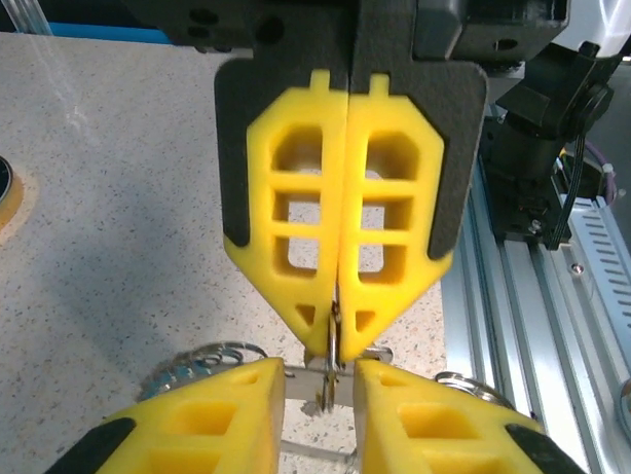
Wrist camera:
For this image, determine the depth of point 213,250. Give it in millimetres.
About 366 mm from the camera.
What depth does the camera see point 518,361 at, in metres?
Its depth is about 0.301 m.
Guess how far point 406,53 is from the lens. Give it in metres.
0.072 m, roughly.
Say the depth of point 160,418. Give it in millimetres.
Roughly 65 mm from the viewpoint.
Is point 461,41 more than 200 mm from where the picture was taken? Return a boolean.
False
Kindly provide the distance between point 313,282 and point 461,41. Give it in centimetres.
Around 6.9 cm.
